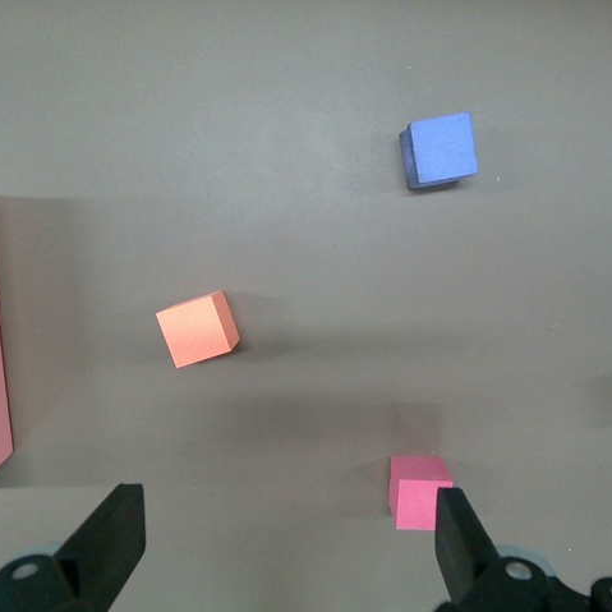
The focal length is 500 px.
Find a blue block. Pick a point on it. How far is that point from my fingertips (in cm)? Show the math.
Where the fingertips would meet: pixel (292, 498), depth ≈ 16.4 cm
Blue block: pixel (437, 145), depth ≈ 47.7 cm
Forward = object depth − fingertip depth = 47.7 − 16.4 = 31.3 cm
Right of the fingertips ≈ 12.1 cm
Down from the fingertips ≈ -22.2 cm
Straight-line distance = √(forward² + right² + down²) = √(31.3² + 12.1² + (-22.2)²) = 40.2 cm
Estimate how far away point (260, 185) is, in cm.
53.6
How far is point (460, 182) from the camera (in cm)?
53.8
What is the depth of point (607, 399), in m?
0.581
